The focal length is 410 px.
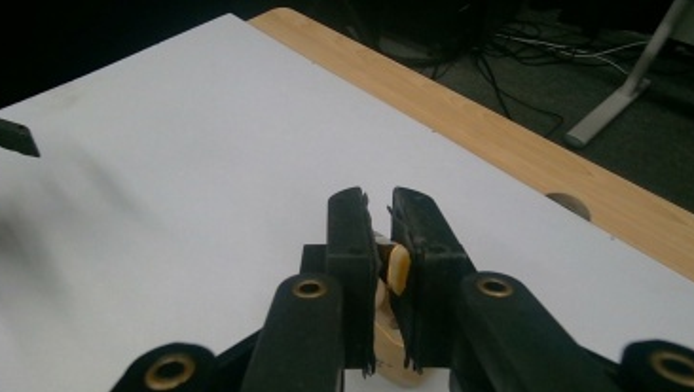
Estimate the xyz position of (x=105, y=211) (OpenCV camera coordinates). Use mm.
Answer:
(-233, 15, 392)

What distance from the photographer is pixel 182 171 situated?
42.5 cm

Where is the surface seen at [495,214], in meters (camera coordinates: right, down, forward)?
(0.138, 0.018, 0.383)

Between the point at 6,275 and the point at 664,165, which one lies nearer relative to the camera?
the point at 6,275

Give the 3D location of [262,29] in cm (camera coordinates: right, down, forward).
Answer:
(-13.2, -26.1, 64.1)

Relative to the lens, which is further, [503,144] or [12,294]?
[503,144]

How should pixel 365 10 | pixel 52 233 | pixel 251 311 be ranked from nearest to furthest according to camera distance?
pixel 251 311
pixel 52 233
pixel 365 10

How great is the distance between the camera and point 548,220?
37.8cm

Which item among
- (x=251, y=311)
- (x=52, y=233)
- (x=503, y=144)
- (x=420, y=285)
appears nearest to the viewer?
(x=420, y=285)

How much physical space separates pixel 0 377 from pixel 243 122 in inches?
12.27

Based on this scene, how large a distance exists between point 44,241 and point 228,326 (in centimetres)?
20.1

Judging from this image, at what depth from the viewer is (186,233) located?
37.4 cm

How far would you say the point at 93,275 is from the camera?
0.347m

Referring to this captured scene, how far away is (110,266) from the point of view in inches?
13.89

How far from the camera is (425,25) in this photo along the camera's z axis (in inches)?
62.87

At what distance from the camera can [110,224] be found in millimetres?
382

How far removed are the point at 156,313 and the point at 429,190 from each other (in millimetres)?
264

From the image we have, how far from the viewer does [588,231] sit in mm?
369

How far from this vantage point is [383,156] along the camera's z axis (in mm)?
433

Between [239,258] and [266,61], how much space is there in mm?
306

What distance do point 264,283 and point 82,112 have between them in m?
0.340

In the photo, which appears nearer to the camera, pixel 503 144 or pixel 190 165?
pixel 190 165

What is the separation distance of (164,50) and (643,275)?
619mm
